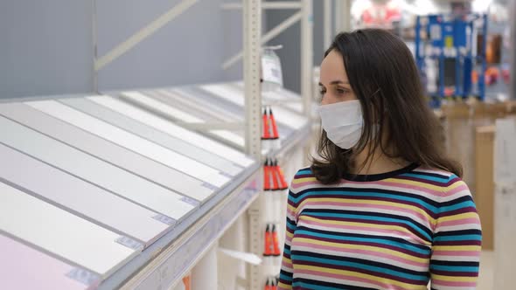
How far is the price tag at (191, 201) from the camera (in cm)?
255.7
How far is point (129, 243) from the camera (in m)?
1.896
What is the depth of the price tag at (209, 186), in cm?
289.3
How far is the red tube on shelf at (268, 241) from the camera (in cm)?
396.3
